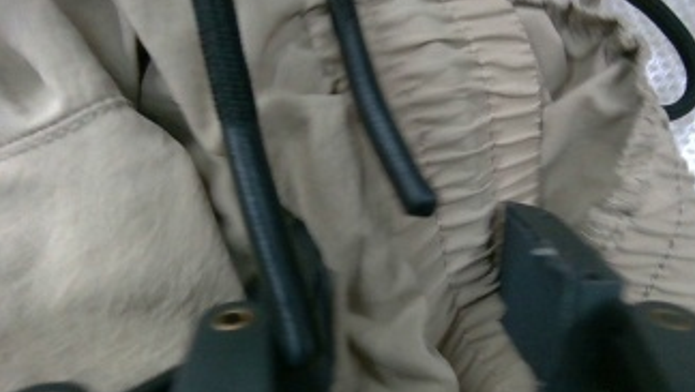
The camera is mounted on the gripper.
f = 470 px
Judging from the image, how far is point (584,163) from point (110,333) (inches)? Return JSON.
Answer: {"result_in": 3.9}
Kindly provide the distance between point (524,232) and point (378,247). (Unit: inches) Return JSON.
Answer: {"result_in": 1.1}
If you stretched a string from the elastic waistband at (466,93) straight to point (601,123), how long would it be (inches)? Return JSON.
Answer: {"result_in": 1.3}
